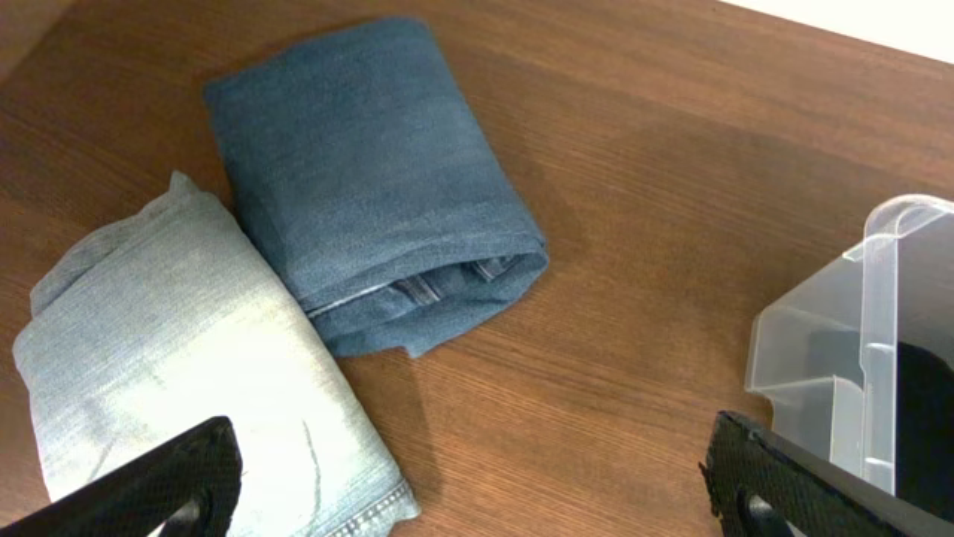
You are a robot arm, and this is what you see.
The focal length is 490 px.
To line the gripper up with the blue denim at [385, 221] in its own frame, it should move 6.0 cm left and 3.8 cm down.
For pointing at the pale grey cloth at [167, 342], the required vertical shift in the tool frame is down.
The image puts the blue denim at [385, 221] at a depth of 31.4 cm.
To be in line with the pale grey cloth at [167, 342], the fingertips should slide 18.5 cm left.
